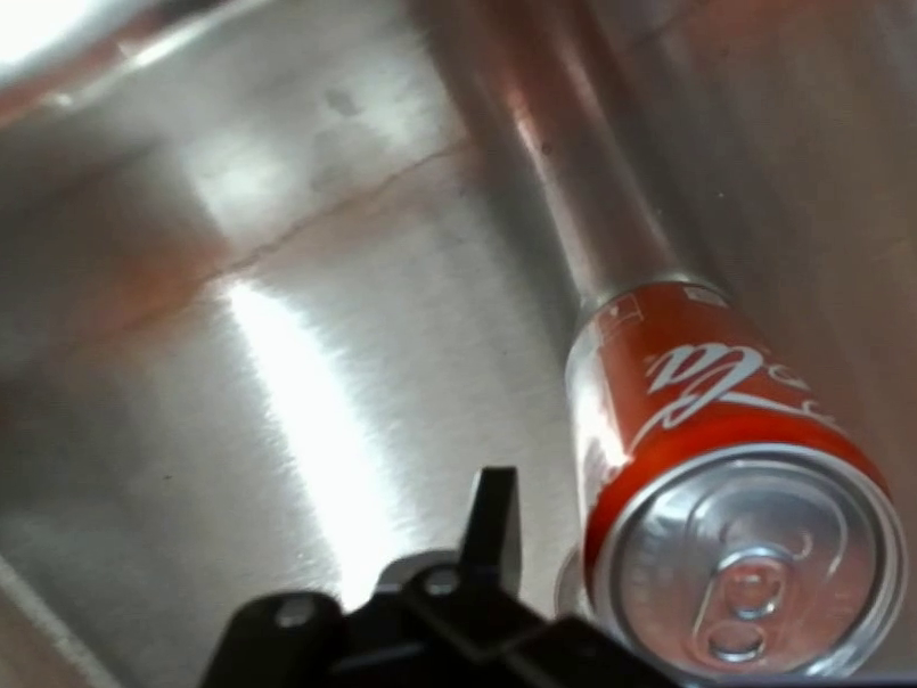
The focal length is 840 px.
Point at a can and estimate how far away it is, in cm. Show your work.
Position in the image: (743, 531)
Edge pixels: (580, 492), (875, 467)
Size in pixels = √((875 - 580)² + (492 - 467)²) = 296 px
Physical size ≈ 5.2 cm
Distance from the camera = focal length × physical size / size in pixels = 840 × 5.2 / 296 = 14.8 cm
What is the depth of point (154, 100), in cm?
19.9
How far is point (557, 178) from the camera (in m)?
0.210
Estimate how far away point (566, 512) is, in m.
0.247
